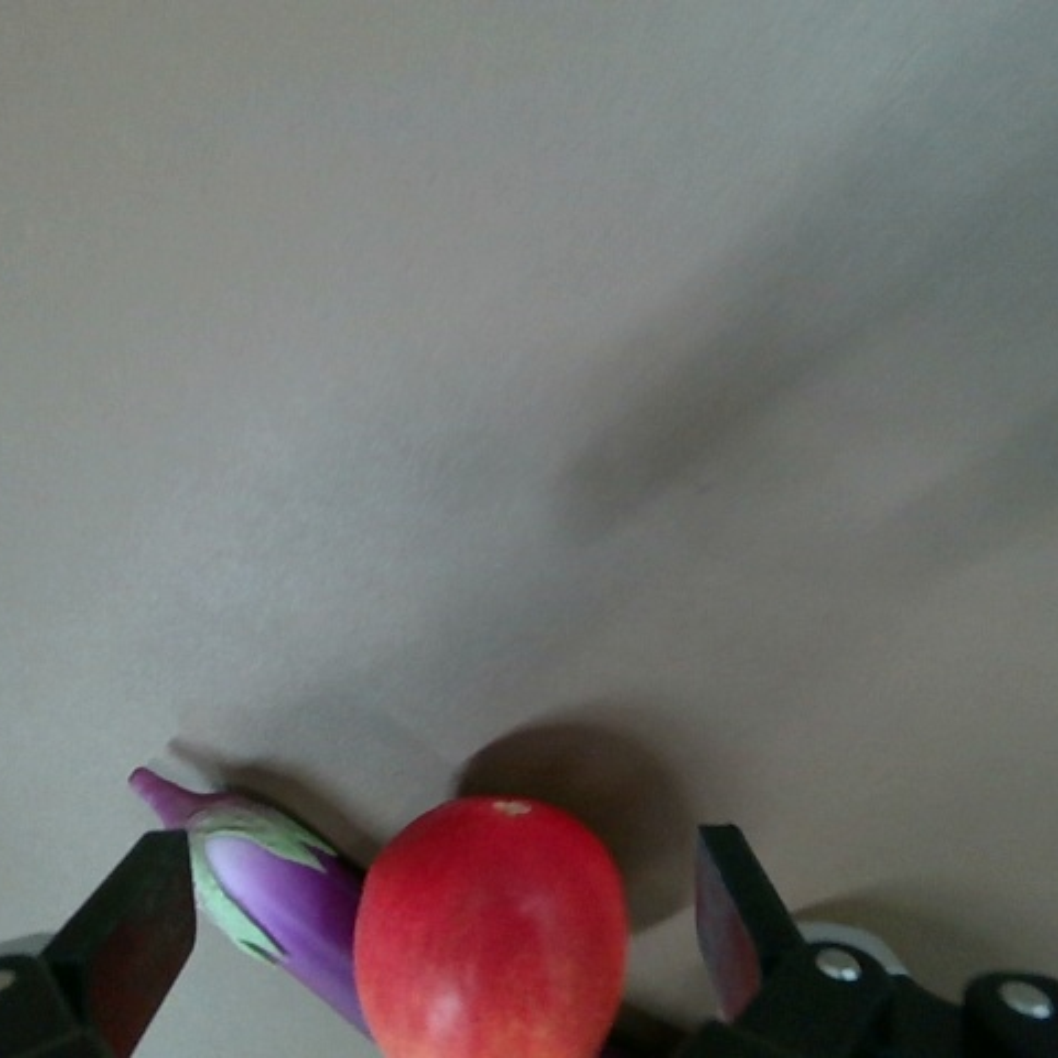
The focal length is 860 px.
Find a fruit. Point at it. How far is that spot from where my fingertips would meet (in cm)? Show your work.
Where the fingertips would meet: at (445, 843), depth ≈ 16.4 cm
Fruit: at (492, 920), depth ≈ 20.0 cm
Forward = object depth - fingertip depth = 20.0 - 16.4 = 3.6 cm
Right of the fingertips ≈ 0.9 cm
Down from the fingertips ≈ 3.2 cm
Distance = sqrt(forward^2 + right^2 + down^2) = sqrt(3.6^2 + 0.9^2 + 3.2^2) = 4.9 cm
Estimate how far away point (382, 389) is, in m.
0.235
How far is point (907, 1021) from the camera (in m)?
0.099
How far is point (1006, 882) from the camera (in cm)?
23.7
